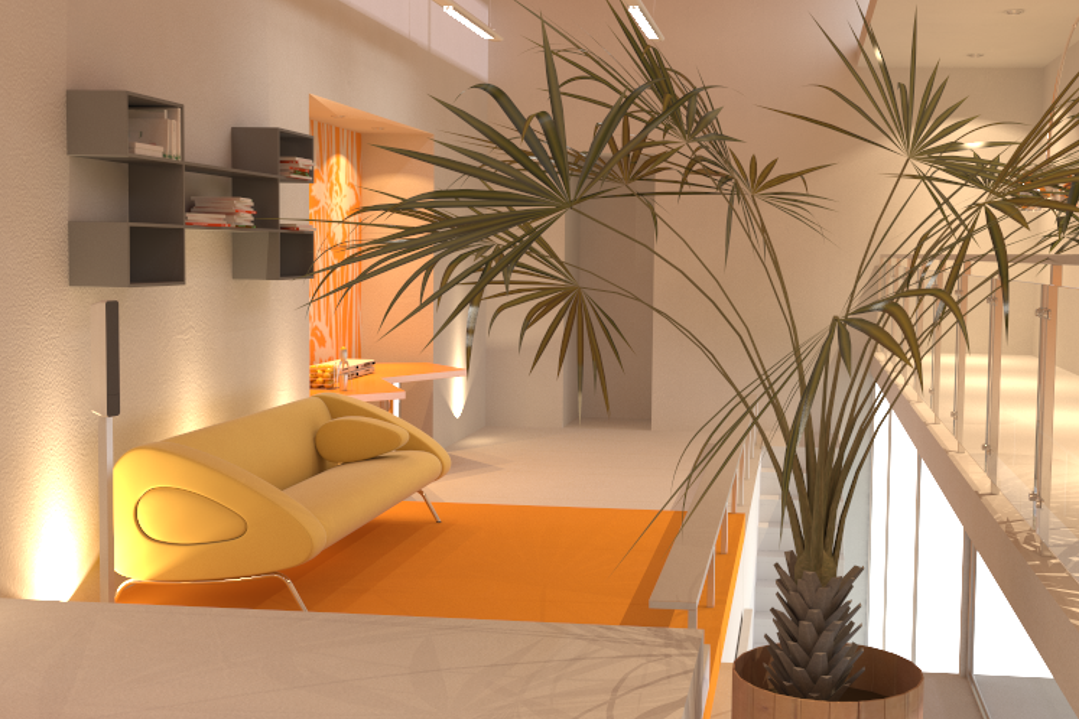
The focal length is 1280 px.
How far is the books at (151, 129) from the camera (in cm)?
558.2
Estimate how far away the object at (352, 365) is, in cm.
929.7
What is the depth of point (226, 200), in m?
6.216
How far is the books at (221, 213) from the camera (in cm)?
622.9
